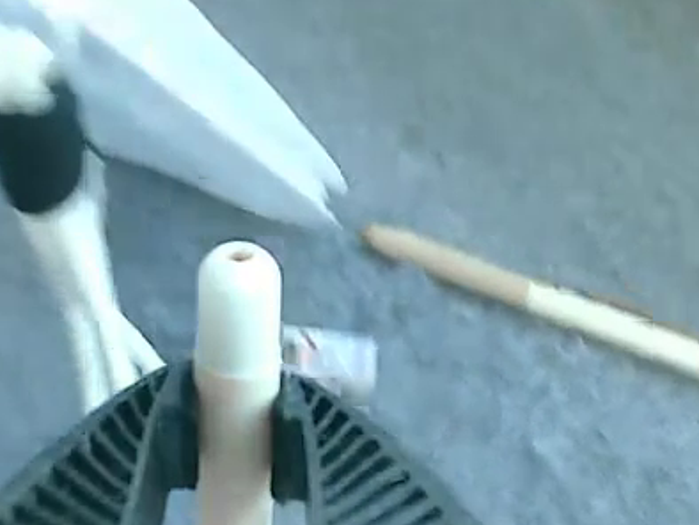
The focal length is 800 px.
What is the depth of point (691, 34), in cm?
38.5
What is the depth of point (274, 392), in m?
0.124
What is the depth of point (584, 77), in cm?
36.8
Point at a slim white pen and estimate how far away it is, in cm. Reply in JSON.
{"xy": [236, 378], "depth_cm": 12.0}
